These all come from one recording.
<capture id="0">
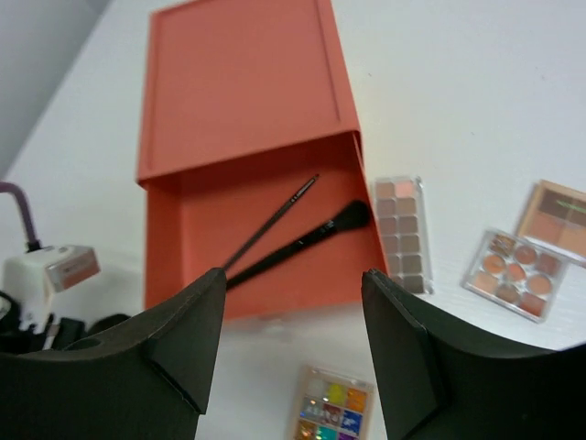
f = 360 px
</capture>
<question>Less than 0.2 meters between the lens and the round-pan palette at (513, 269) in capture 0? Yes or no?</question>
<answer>No.</answer>
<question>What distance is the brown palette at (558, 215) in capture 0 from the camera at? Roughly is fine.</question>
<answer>0.35 meters.</answer>
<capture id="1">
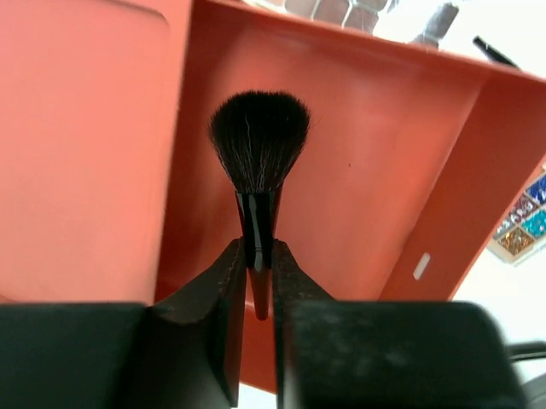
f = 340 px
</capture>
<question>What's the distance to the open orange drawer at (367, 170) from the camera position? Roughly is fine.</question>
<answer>0.18 meters.</answer>
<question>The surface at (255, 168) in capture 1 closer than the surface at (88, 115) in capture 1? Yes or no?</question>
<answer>Yes.</answer>
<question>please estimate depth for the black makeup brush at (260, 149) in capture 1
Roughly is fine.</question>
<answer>0.10 meters.</answer>
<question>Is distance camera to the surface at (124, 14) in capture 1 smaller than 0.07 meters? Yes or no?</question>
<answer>No.</answer>
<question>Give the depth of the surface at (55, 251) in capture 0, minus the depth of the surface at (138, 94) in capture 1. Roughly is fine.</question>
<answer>0.17 meters.</answer>
